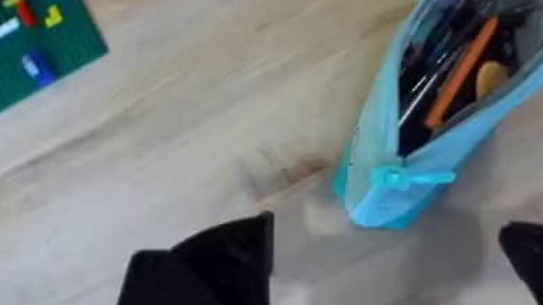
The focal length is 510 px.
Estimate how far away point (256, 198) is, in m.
0.48
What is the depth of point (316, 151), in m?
0.48
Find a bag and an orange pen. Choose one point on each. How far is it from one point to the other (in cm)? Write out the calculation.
Bag: pixel (387, 183), depth ≈ 37.4 cm
Orange pen: pixel (468, 61), depth ≈ 43.2 cm
Gap in the image plane ≈ 13.3 cm
Depth gap = 43.2 − 37.4 = 5.8 cm
Straight-line distance = √(gap in the image plane² + depth gap²) = √(13.3² + 5.8²) = 14.5 cm
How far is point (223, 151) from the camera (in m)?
0.48
